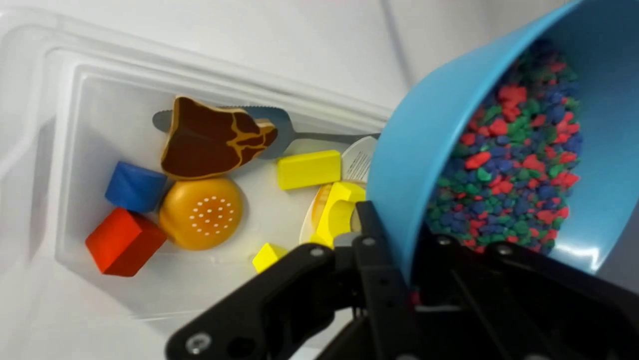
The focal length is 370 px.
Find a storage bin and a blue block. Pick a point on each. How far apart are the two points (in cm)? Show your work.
Storage bin: pixel (90, 78), depth: about 24.9 cm
Blue block: pixel (136, 184), depth: about 27.1 cm
Difference in the image plane: about 7.5 cm
Depth difference = 27.1 - 24.9 = 2.2 cm
Distance = sqrt(difference in the image plane^2 + depth difference^2) = sqrt(7.5^2 + 2.2^2) = 7.8 cm
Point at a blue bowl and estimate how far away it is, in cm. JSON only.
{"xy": [591, 28], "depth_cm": 15.7}
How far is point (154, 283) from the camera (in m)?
0.325
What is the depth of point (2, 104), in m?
0.232
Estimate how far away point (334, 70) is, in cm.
34.0
